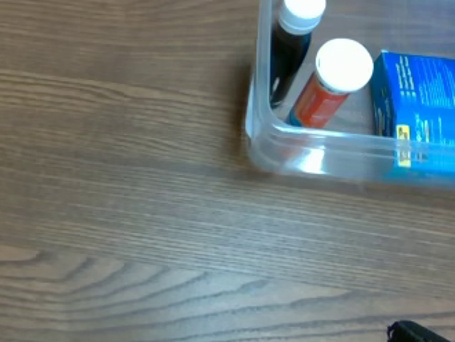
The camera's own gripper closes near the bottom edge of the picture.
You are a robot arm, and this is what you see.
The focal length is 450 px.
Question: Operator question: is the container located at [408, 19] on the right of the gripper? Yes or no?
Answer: yes

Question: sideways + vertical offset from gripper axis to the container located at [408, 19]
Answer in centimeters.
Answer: 19.4 centimeters right / 2.9 centimeters up

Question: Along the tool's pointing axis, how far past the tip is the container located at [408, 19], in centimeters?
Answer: 31.1 centimeters

